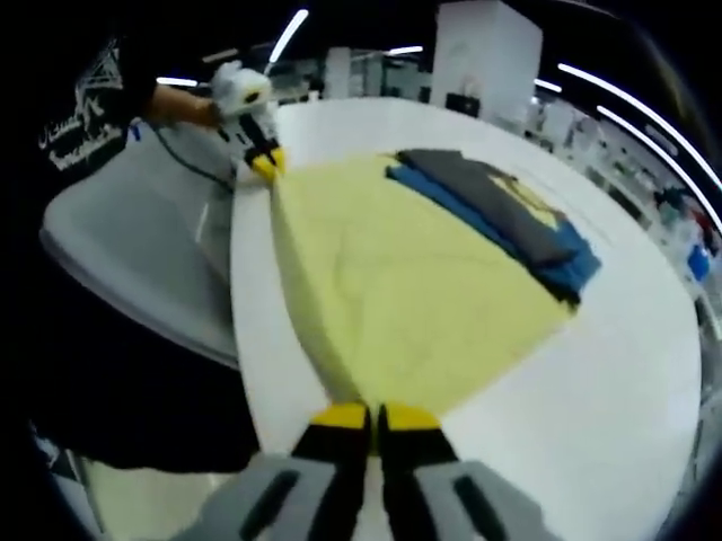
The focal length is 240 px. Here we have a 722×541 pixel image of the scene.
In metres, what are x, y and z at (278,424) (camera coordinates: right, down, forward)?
(-0.051, 0.073, 0.110)

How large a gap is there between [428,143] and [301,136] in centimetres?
30.1

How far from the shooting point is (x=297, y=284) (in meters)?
0.17

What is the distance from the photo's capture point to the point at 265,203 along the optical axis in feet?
0.83

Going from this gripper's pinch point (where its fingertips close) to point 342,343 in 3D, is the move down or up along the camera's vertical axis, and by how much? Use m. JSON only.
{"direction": "up", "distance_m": 0.027}

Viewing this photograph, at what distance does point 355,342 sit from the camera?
134 millimetres

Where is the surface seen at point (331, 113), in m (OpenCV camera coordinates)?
(-0.160, -0.722, 0.742)

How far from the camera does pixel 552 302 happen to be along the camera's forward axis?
170 millimetres

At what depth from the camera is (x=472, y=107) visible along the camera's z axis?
73.01 inches

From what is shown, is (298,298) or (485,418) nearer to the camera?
(485,418)

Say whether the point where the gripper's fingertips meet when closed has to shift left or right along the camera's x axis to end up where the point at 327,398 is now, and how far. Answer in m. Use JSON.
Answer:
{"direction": "left", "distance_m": 0.035}

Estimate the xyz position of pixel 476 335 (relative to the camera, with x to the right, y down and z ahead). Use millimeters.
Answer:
(72, 29, 149)

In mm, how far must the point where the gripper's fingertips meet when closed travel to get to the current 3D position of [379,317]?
45

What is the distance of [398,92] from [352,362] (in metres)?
6.37

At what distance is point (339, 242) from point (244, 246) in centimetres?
9.4

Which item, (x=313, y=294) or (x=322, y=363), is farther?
(x=313, y=294)

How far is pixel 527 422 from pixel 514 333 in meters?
0.07

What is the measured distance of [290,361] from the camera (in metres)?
0.14

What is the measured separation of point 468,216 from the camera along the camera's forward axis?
244 millimetres

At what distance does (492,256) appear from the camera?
20.4cm

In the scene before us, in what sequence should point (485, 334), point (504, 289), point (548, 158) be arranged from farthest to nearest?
point (548, 158)
point (504, 289)
point (485, 334)

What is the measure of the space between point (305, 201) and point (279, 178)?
73 millimetres

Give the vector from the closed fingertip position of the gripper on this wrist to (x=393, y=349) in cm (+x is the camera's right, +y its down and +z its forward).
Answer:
(0.1, -2.3, 0.6)

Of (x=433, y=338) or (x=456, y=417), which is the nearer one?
(x=456, y=417)

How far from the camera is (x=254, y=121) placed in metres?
0.25

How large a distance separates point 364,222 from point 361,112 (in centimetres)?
85.0

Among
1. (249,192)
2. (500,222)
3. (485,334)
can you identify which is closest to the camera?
(485,334)
